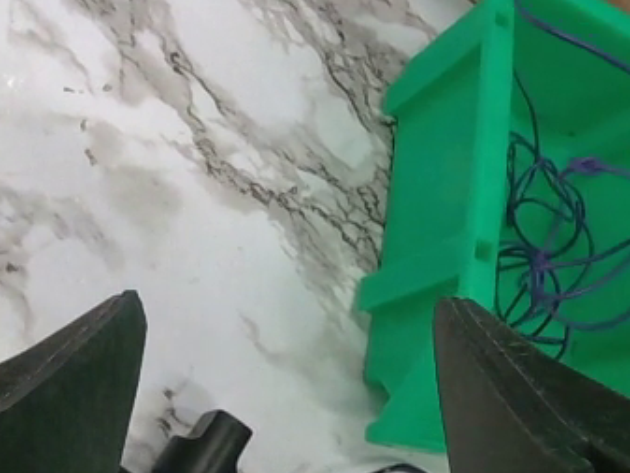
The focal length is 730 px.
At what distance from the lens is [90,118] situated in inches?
10.32

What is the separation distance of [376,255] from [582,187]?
0.117m

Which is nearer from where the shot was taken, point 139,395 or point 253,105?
point 139,395

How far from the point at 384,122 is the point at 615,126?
0.110 m

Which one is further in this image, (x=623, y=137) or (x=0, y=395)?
(x=623, y=137)

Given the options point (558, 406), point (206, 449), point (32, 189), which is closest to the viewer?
point (558, 406)

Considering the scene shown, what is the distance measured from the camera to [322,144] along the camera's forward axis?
0.997 feet

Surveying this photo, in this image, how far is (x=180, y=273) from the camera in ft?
0.858

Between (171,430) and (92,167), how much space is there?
0.095 m

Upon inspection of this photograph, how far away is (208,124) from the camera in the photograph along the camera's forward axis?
0.927ft

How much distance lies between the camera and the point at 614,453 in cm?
6.9

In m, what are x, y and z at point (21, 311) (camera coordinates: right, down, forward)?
(-0.094, 0.024, 0.235)

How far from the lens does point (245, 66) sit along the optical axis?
297mm

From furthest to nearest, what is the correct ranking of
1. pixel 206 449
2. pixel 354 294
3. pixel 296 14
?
pixel 296 14
pixel 354 294
pixel 206 449

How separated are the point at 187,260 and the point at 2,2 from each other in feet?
0.370

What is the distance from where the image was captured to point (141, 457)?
0.785 ft

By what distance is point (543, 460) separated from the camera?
0.083 m

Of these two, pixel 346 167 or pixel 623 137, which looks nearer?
pixel 346 167

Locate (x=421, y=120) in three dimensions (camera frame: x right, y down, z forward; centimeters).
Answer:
(4.3, -4.7, 29.6)

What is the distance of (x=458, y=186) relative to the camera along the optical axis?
0.830ft

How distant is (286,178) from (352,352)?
2.87 inches

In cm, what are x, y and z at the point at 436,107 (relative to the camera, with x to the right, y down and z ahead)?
(4.8, -5.0, 28.5)

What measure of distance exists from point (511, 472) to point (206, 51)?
23.1cm
